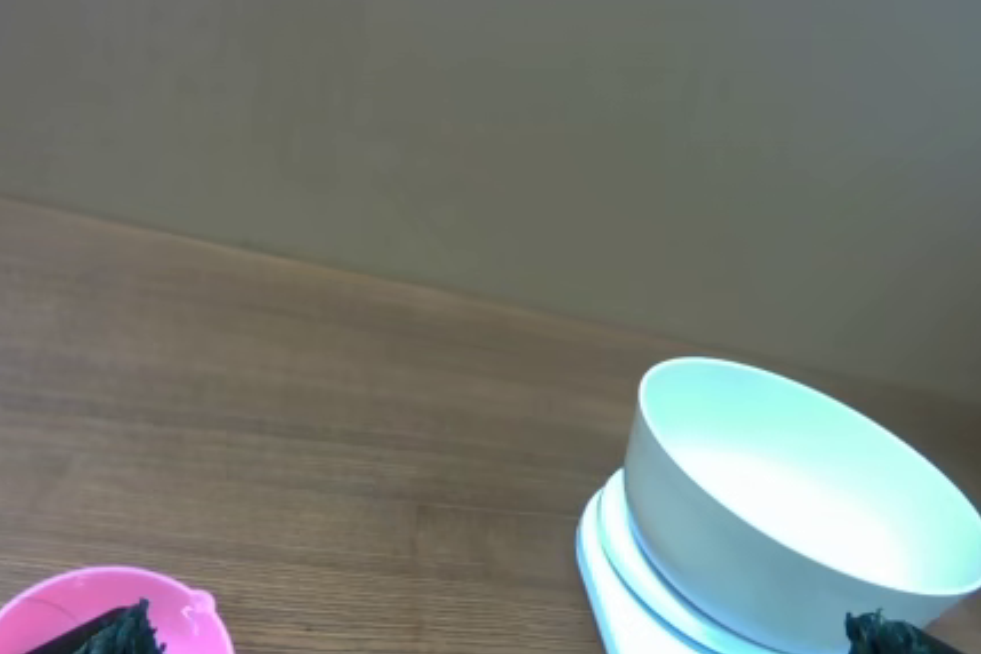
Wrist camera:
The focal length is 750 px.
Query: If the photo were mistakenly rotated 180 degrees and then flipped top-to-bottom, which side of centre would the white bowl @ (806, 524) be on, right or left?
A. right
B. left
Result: B.
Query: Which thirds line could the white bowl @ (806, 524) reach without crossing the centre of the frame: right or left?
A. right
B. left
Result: A.
